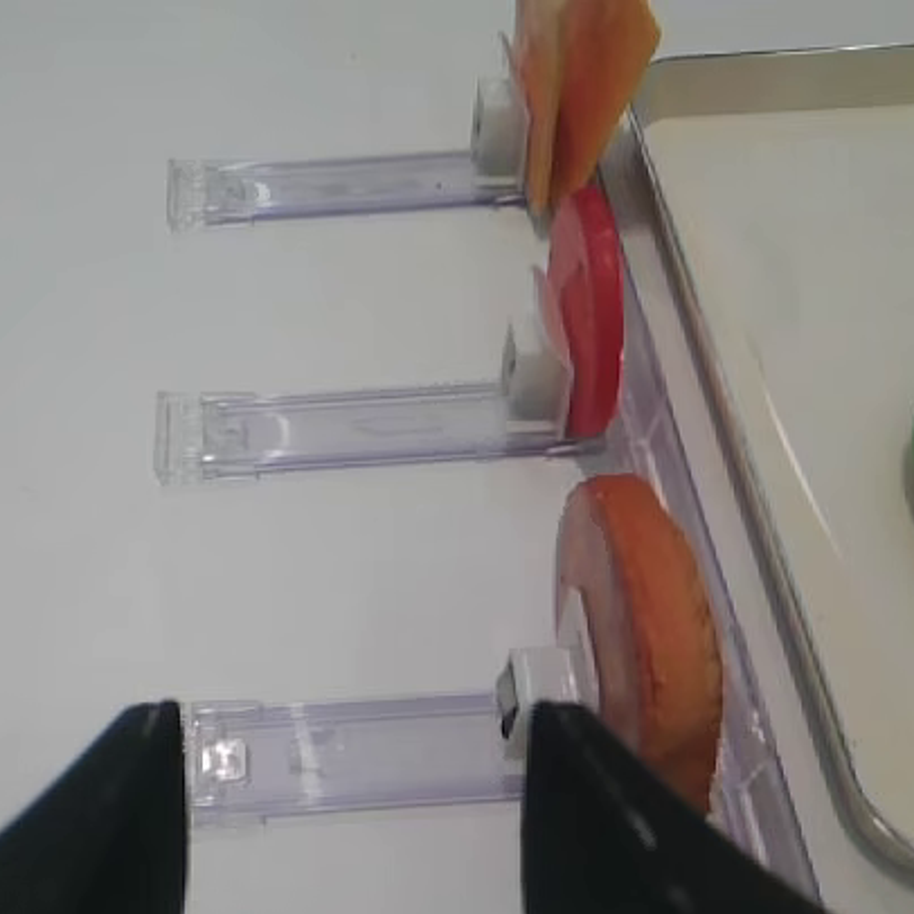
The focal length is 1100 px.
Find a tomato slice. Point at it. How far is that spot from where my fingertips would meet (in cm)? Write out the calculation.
Where the fingertips would meet: pixel (356, 745), depth ~ 12.1 cm
Tomato slice: pixel (586, 275), depth ~ 34.4 cm
Ahead = object depth - fingertip depth = 34.4 - 12.1 = 22.3 cm
Right of the fingertips ~ 7.3 cm
Down from the fingertips ~ -9.5 cm
Distance = sqrt(ahead**2 + right**2 + down**2) = sqrt(22.3**2 + 7.3**2 + (-9.5)**2) = 25.3 cm
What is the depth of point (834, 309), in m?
0.43
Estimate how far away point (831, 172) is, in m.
0.47
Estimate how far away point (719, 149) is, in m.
0.49
